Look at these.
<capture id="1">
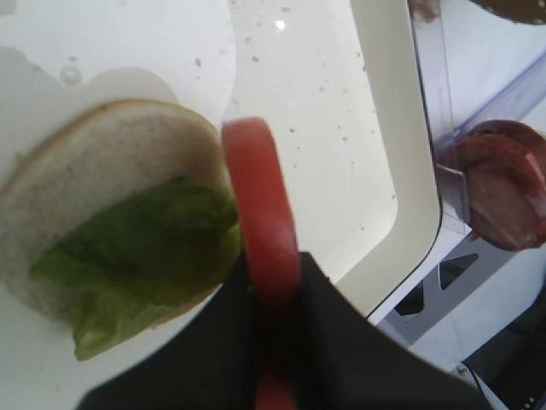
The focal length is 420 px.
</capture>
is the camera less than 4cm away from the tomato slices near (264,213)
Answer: no
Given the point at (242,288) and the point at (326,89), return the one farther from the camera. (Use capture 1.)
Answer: Between the point at (326,89) and the point at (242,288), the one that lies farther from the camera is the point at (326,89).
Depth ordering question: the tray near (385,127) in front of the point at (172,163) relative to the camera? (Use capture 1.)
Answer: no
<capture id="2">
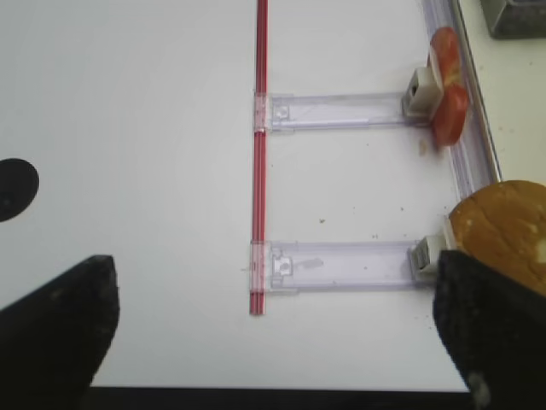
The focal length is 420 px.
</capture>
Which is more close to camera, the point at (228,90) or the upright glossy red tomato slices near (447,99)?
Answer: Comparing how far the point at (228,90) and the upright glossy red tomato slices near (447,99) are from the camera, the nearer is the upright glossy red tomato slices near (447,99).
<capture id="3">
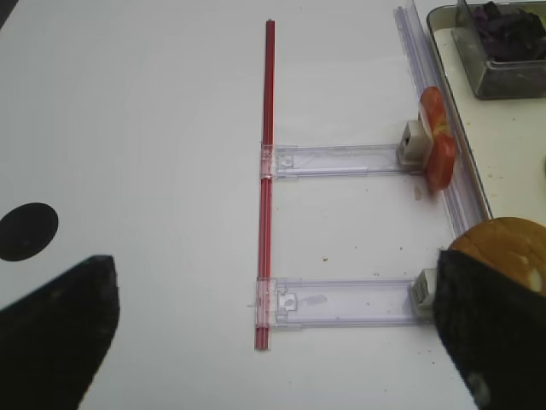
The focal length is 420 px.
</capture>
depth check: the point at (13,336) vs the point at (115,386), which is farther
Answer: In terms of distance to the camera, between the point at (13,336) and the point at (115,386) the larger belongs to the point at (115,386).
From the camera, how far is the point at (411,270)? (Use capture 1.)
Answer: The point at (411,270) sits 25cm from the camera.
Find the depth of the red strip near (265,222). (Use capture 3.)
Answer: The z-distance from the camera to the red strip near (265,222) is 37cm.
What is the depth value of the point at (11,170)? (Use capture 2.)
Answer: The camera is separated from the point at (11,170) by 37cm.
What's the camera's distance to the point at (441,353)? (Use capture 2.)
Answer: The depth of the point at (441,353) is 10cm.
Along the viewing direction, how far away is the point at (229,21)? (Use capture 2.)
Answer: Along the camera's viewing axis, the point at (229,21) is 43cm out.
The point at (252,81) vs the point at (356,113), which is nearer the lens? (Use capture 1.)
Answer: In the depth comparison of the point at (252,81) and the point at (356,113), the closer one is the point at (252,81).
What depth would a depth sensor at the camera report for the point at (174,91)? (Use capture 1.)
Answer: The point at (174,91) is at a depth of 15cm.
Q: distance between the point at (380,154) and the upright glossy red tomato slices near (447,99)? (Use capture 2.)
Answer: The segment joining the point at (380,154) and the upright glossy red tomato slices near (447,99) has a length of 7cm.
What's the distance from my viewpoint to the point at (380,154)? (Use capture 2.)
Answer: The camera's distance to the point at (380,154) comes out to 36cm.
